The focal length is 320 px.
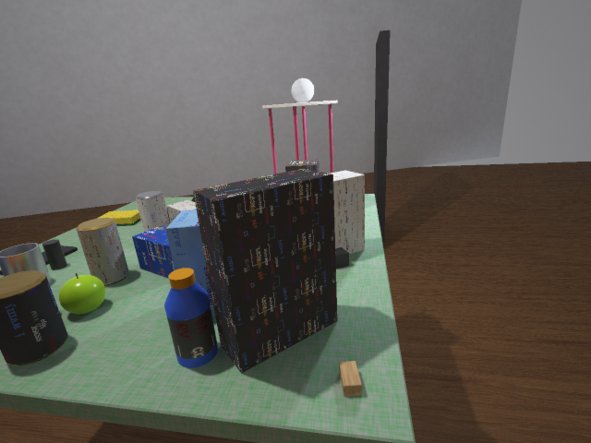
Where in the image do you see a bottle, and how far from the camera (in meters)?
(190, 320), 0.395 meters

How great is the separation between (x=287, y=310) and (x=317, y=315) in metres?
0.06

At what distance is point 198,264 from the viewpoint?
48.6 centimetres

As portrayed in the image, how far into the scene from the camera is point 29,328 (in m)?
0.43

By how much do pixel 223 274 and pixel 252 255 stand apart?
0.04 m

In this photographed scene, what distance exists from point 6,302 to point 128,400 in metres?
0.20

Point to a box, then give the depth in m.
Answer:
[270,261], 0.386 m

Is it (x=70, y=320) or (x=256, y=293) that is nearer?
(x=256, y=293)

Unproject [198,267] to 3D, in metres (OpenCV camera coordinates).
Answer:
(-0.146, 0.069, 0.488)

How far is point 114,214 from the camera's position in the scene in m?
1.00

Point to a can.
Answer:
(29, 318)

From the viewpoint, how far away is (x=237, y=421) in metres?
0.34

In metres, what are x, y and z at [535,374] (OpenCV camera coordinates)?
(0.863, 0.550, 1.169)

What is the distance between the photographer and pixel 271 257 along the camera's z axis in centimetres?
38.6

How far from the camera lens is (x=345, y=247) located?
0.68 m

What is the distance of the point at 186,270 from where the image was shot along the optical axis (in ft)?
1.34

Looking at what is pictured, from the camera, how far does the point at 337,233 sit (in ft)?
2.17

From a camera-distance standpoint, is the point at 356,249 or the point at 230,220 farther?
the point at 356,249

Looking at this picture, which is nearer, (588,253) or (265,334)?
(265,334)

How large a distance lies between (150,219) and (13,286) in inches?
15.58
